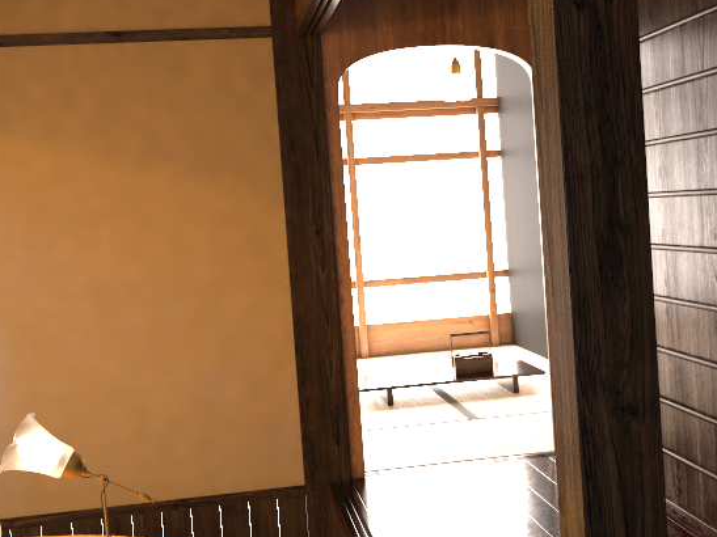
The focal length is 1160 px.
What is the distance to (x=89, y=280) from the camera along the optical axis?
5122mm

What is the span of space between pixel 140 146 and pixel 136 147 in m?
0.02

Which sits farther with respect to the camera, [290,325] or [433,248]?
[433,248]

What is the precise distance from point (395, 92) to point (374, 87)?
26 cm

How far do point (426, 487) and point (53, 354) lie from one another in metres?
1.70

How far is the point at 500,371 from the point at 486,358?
0.39ft

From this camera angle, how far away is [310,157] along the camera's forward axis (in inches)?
205

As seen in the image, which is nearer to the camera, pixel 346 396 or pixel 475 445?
pixel 346 396

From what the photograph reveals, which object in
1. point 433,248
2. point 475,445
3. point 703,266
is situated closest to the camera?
point 703,266

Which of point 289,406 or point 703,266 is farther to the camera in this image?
point 289,406

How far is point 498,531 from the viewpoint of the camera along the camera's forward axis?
4.27 m

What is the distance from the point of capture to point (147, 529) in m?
5.19

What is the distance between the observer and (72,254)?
16.8 feet

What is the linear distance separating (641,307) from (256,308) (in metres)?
3.92

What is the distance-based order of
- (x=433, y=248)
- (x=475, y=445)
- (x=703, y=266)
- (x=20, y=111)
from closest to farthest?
(x=703, y=266)
(x=20, y=111)
(x=475, y=445)
(x=433, y=248)

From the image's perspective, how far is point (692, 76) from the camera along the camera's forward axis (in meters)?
3.75

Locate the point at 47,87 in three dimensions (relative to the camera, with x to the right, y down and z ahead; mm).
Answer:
(-1314, -772, 5065)

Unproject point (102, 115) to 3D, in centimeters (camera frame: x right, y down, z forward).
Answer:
(-109, -66, 510)

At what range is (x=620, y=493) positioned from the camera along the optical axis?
138 centimetres

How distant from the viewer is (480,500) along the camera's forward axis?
4724 millimetres

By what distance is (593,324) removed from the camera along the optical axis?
1367mm

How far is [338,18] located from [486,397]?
114 inches

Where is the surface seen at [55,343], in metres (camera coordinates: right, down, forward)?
(-1.29, 0.32, 5.11)
